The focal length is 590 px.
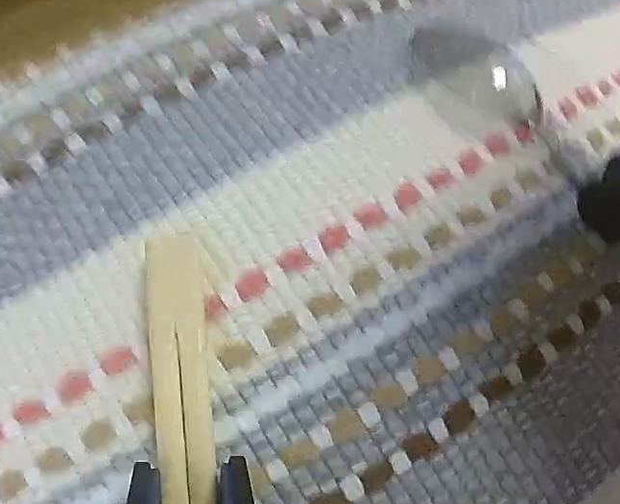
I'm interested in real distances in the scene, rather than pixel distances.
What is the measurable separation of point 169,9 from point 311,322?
0.418 feet

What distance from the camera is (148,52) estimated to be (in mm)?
187

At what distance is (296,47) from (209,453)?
0.132m

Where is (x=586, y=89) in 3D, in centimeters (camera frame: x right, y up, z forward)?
(10.5, 6.2, 19.8)

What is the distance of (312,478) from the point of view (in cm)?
12.9

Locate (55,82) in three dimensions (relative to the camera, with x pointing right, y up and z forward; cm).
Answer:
(-8.2, 5.9, 17.9)

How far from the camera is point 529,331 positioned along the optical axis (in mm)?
151

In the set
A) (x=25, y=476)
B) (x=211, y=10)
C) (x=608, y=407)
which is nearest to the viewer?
(x=25, y=476)

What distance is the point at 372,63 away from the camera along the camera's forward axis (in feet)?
0.624

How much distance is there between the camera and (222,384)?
0.137 m

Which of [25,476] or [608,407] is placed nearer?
[25,476]

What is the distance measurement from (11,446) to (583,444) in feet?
0.480

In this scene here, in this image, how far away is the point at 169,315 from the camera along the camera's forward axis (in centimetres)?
14.2

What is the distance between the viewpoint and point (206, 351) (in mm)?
140

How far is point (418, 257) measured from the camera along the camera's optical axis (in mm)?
157

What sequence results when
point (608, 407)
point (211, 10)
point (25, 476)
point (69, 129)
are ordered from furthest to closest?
point (211, 10) → point (69, 129) → point (608, 407) → point (25, 476)

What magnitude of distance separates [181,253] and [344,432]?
6.1cm

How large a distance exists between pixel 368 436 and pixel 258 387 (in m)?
0.029

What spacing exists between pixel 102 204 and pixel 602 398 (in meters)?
0.148

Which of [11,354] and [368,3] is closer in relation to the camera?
[11,354]

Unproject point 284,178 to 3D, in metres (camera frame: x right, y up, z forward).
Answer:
(-0.007, 0.021, 0.166)

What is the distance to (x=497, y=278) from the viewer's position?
157 millimetres

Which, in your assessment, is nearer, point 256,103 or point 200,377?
point 200,377
